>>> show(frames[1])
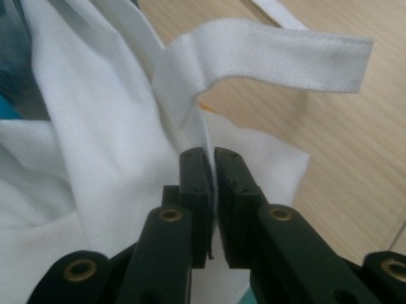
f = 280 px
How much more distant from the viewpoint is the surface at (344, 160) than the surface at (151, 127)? 8.4 cm.
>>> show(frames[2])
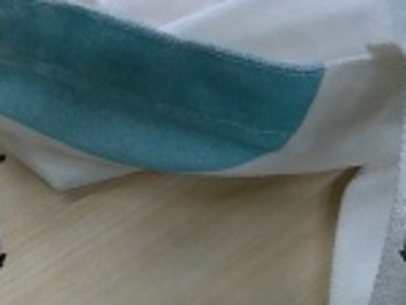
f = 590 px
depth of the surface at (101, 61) 14.1 cm.
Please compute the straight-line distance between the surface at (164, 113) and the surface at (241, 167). 3.0 cm.
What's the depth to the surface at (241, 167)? 17.1 cm.
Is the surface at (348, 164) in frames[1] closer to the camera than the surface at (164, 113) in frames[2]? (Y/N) N.
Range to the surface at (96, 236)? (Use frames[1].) 8.3 cm.
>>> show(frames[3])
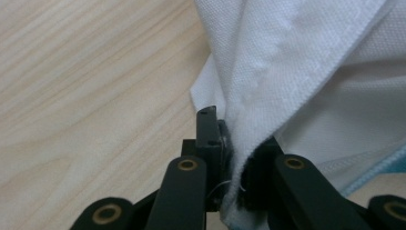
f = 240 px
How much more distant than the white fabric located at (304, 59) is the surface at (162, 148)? 6.0 cm.
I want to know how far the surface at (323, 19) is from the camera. 6.6 cm.
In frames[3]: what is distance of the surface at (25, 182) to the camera 12.4 cm.
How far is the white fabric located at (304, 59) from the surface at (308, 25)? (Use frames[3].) 1.0 cm.
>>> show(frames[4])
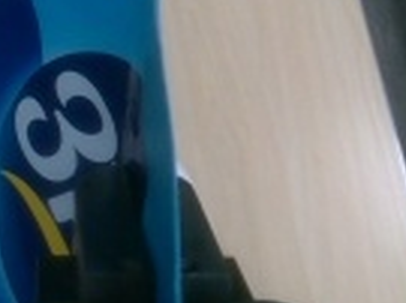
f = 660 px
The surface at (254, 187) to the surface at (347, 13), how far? 18.8 cm.
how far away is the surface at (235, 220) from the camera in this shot 50.5 cm.
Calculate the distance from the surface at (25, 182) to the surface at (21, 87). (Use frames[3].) 5.2 cm.
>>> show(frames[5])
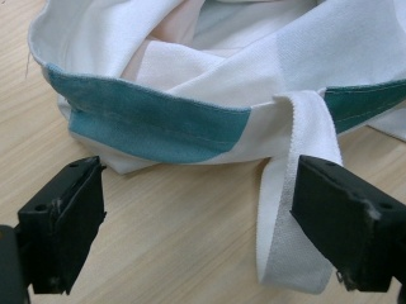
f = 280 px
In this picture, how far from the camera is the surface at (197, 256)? 16.3 cm.
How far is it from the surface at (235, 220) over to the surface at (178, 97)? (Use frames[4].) 10.2 cm.
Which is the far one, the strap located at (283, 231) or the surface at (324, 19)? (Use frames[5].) The surface at (324, 19).
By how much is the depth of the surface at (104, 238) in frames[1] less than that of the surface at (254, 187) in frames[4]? 43.6 cm.
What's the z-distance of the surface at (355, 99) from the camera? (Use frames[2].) 15.1 cm.
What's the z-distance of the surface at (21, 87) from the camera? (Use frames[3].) 13.4 cm.
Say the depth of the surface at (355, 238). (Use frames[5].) 6.9 cm.
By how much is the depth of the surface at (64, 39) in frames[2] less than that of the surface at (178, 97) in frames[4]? 36.8 cm.
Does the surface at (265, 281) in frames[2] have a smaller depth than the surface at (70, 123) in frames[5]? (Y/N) N.
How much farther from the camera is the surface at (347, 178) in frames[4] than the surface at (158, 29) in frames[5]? 39.3 cm.
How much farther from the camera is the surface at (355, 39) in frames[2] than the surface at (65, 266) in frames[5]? 9.9 cm.
